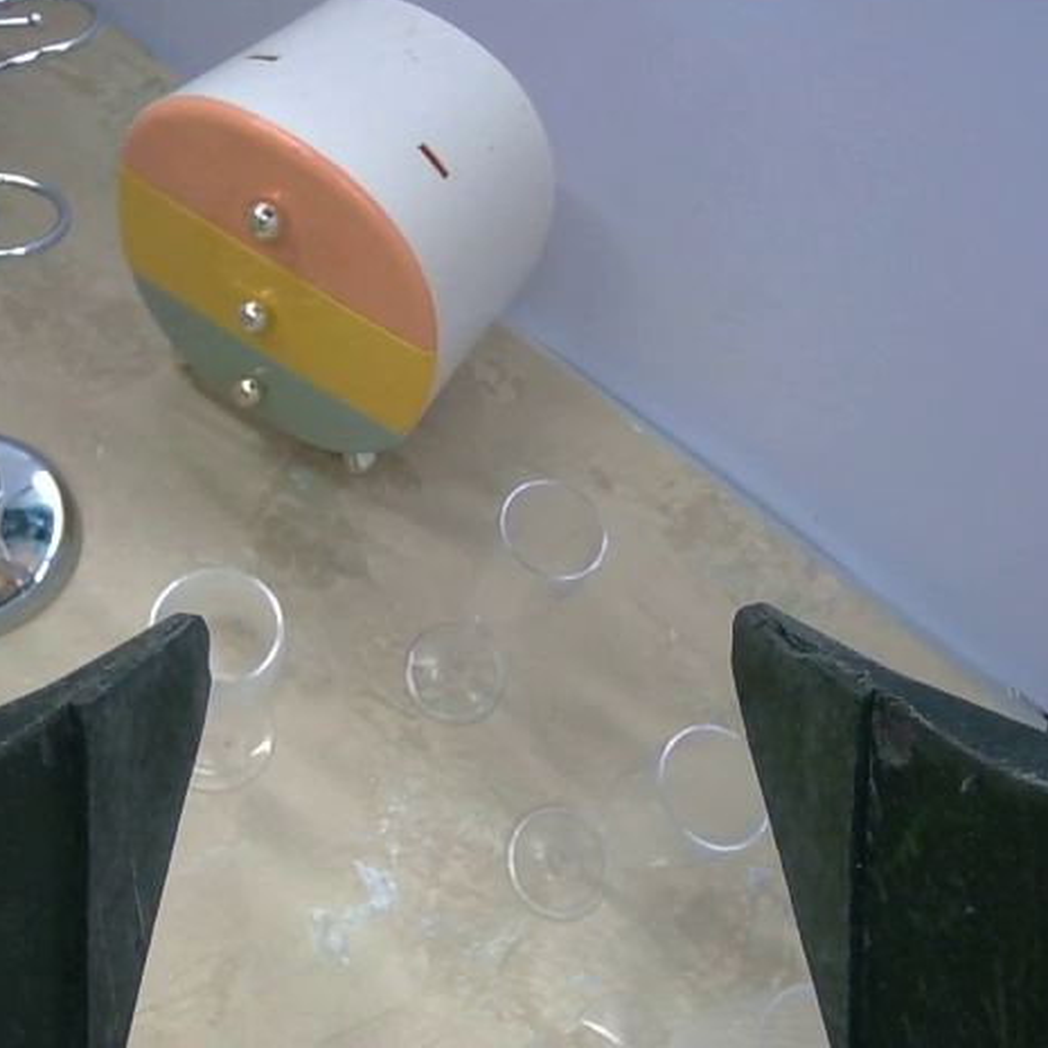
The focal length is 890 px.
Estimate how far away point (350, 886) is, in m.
0.521
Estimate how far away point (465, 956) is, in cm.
51.8
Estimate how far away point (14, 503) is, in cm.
56.2
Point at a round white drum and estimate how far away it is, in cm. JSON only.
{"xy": [345, 215], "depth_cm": 45.9}
